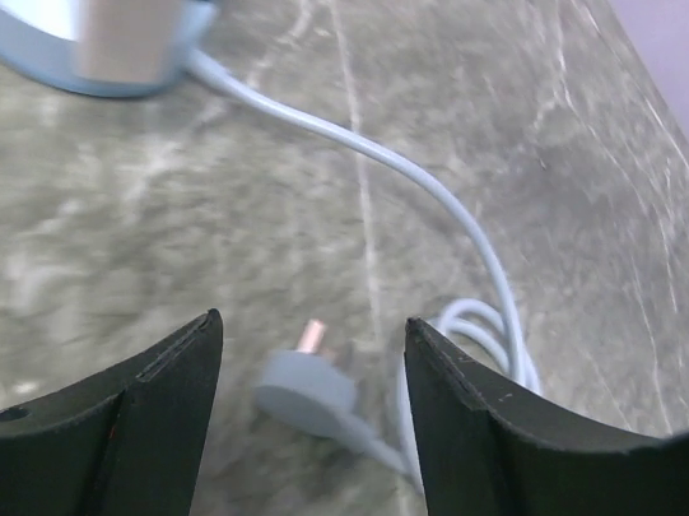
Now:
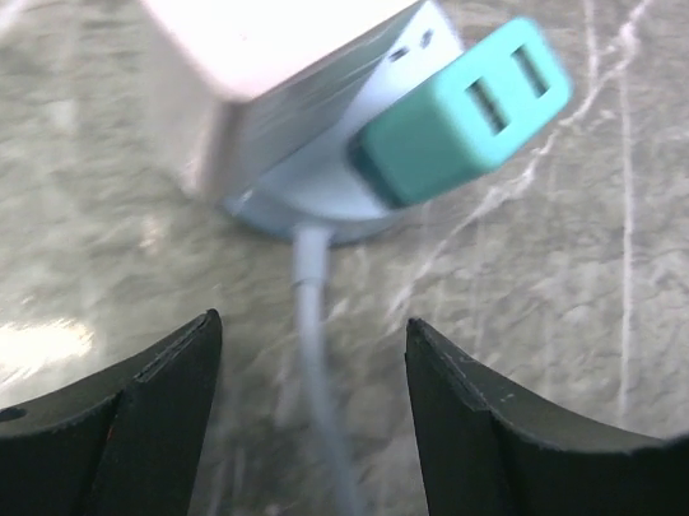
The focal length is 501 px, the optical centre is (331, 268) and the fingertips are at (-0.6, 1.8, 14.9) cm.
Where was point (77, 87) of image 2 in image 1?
out of view
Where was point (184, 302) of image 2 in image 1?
out of view
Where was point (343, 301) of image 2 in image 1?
[75, 200]
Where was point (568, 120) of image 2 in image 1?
[285, 38]
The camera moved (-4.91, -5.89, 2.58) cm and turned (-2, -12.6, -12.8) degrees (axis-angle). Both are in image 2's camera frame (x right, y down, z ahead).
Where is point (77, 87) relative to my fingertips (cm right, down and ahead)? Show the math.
Same point in image 1: out of view, so can't triangulate
Depth by eye ≈ 15.5 cm
Right of the camera ≈ -8.0 cm
Down from the camera ≈ -5.7 cm
Offset = (right, down, depth) - fingertips = (-8.0, -5.7, 15.5) - (-0.6, 1.8, 14.9) = (-7.4, -7.5, 0.6) cm
Between the fingers? no
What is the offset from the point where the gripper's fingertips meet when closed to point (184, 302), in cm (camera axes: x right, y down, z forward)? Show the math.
Same point in image 1: out of view, so can't triangulate
Depth by eye ≈ 15.3 cm
Right of the camera = (x - centre x) · depth / focal length = (184 - 331) · 15.3 / 501 = -4.5 cm
Down from the camera = (y - centre y) · depth / focal length = (302 - 268) · 15.3 / 501 = 1.0 cm
Offset = (right, down, depth) - fingertips = (-4.5, 1.0, 15.3) - (-0.6, 1.8, 14.9) = (-3.9, -0.8, 0.4) cm
Between the fingers? maybe
